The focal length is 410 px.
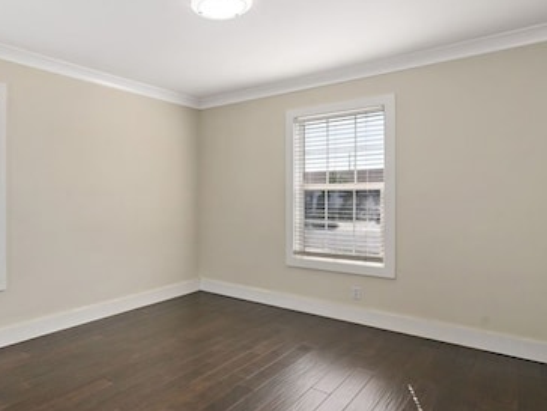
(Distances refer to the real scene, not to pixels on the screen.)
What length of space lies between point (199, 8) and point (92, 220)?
2.42m

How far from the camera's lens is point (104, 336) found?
3.58 meters

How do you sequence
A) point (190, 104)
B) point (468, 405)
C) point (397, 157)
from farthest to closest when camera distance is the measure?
point (190, 104)
point (397, 157)
point (468, 405)

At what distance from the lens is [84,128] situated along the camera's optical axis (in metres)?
3.87

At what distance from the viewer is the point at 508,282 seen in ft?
12.4

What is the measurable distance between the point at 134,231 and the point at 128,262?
36cm

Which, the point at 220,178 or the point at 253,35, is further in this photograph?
the point at 220,178

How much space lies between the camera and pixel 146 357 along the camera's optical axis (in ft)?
10.5

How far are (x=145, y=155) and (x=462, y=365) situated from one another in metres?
3.57

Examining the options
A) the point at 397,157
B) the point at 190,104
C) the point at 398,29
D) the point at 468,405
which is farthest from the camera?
the point at 190,104

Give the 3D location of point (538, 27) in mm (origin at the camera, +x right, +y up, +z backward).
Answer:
(1955, 1357, -3535)

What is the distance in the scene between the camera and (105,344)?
11.2 feet

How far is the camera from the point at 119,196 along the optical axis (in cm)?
430

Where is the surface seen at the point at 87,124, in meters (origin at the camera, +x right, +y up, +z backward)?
(-1.89, 0.82, -3.90)

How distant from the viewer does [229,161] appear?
523 cm

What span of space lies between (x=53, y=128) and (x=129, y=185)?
1.10 m

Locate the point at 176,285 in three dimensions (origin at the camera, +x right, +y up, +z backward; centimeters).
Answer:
(-125, -100, -511)

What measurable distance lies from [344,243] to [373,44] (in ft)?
6.46

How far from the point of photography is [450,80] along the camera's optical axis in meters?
3.94

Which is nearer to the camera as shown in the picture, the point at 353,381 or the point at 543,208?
the point at 353,381

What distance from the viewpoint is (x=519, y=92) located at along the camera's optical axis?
12.1 ft

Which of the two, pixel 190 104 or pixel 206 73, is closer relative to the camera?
pixel 206 73

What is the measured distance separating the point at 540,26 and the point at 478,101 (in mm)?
646
